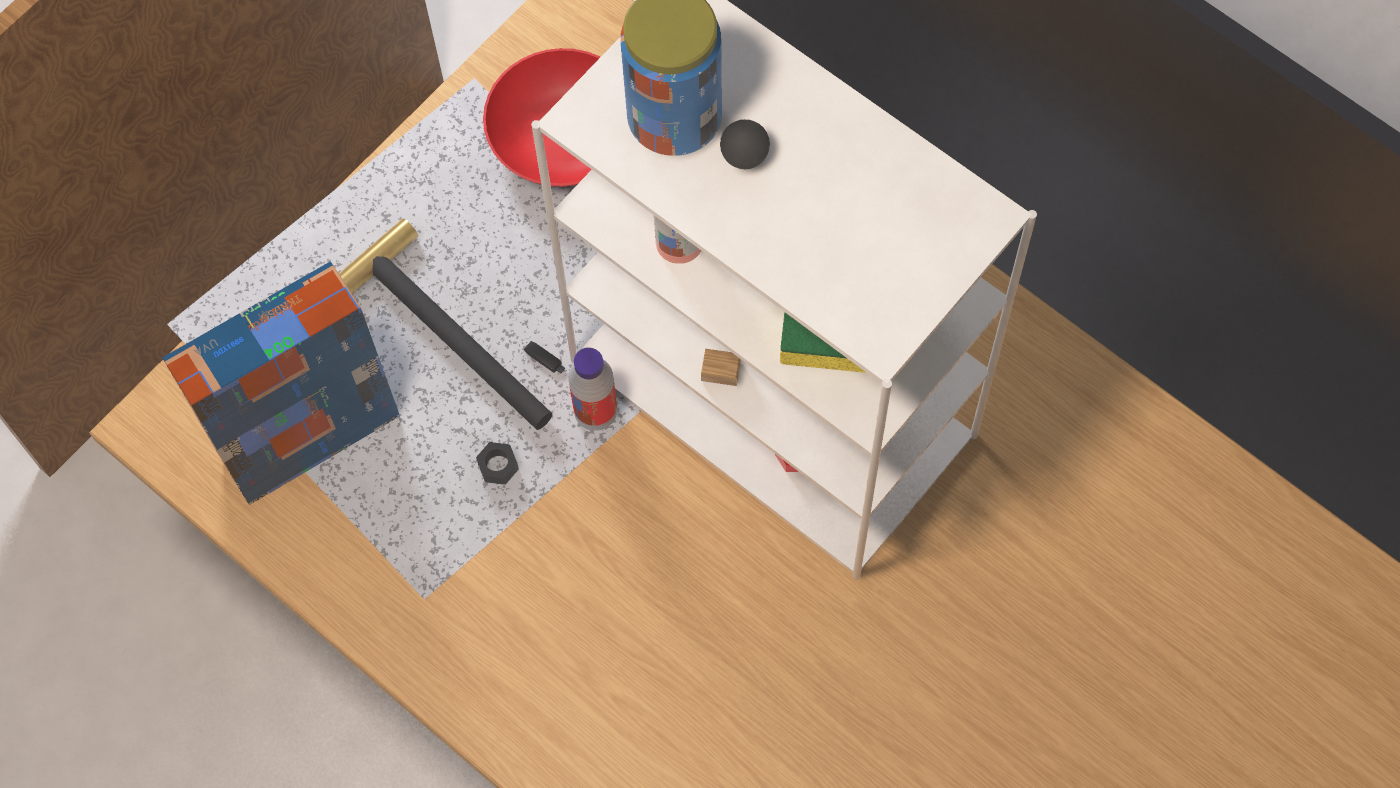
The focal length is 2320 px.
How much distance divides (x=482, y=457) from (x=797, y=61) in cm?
62.6

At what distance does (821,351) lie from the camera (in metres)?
2.093

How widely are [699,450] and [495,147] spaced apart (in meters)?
0.417

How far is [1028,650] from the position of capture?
7.828ft

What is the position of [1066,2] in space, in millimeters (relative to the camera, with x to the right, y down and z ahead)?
(360, -384, 2280)

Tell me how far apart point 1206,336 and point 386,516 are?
36.72 inches

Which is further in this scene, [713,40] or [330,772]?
[330,772]

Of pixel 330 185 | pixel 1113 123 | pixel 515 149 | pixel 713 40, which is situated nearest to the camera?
pixel 713 40

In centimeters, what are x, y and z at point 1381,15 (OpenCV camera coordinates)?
(101.1, -56.1, 344.5)

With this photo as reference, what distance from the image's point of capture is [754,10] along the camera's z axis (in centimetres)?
277.5

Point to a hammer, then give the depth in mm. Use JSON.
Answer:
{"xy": [438, 318], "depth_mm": 2508}

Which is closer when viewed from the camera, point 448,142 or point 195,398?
point 195,398

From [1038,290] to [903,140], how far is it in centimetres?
83.8

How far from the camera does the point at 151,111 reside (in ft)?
9.236

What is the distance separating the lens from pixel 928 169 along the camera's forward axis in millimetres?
2008

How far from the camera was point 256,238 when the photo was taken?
10.643ft

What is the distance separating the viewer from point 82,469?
3.201m

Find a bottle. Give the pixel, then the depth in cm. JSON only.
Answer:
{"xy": [592, 390], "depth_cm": 238.9}

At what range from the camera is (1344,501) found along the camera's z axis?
2679 millimetres
